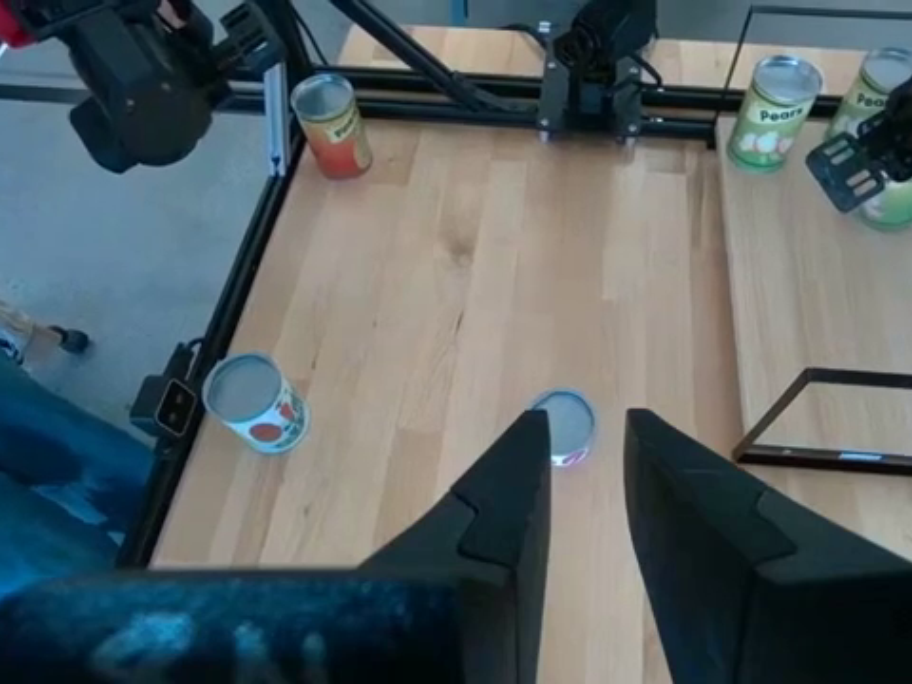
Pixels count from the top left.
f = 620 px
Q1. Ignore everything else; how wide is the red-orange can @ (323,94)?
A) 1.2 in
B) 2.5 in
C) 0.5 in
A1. B

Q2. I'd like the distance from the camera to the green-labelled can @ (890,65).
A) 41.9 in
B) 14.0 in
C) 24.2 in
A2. C

